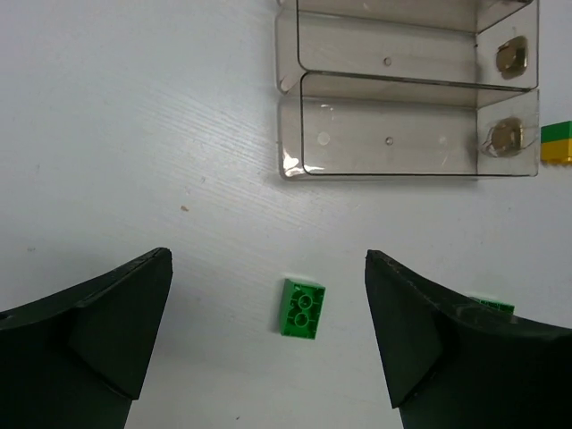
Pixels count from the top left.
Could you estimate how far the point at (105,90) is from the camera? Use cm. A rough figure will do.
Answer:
~28 cm
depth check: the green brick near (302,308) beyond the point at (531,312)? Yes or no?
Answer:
No
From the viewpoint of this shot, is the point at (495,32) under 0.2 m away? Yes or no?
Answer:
No
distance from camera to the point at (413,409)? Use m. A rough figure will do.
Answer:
~0.10 m
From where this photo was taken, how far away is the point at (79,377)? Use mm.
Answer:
~83 mm
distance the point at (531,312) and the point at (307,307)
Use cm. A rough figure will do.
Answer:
~29 cm
